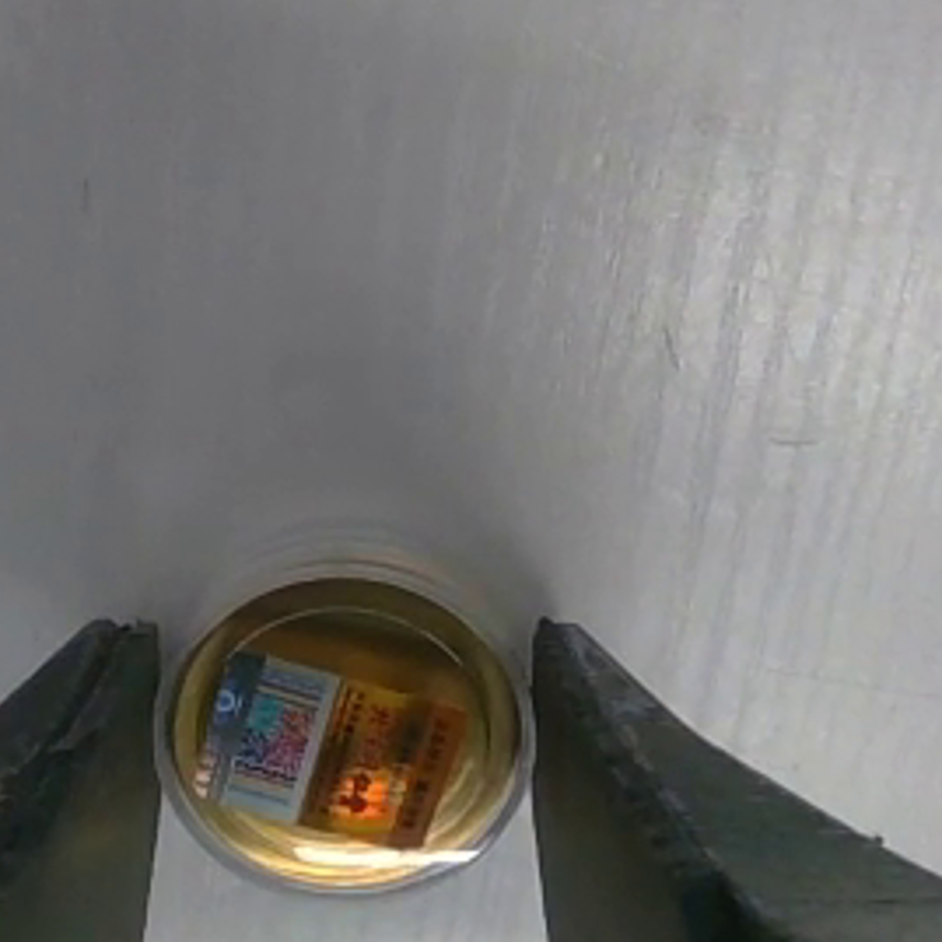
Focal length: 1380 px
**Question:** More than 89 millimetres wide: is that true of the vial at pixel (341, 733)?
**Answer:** No

